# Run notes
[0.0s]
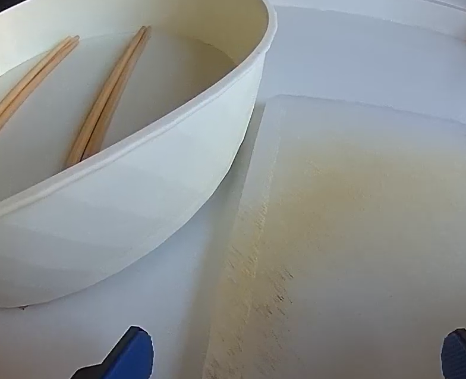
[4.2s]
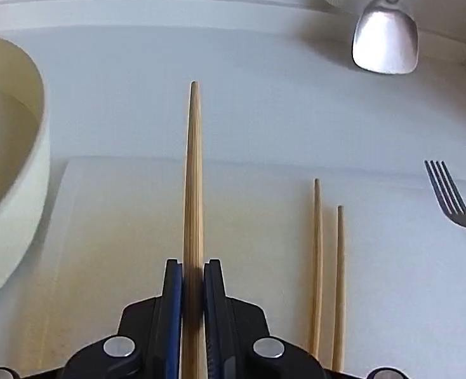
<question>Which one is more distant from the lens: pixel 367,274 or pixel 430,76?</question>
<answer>pixel 430,76</answer>
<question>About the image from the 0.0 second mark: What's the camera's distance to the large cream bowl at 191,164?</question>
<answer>13.7 centimeters</answer>
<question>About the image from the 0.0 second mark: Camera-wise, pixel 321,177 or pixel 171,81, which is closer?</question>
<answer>pixel 321,177</answer>
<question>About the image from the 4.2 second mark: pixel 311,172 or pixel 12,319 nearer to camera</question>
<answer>pixel 12,319</answer>
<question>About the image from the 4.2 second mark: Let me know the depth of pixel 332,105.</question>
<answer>39.5 centimeters</answer>
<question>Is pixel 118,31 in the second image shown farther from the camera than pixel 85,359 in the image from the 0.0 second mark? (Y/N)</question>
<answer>Y</answer>
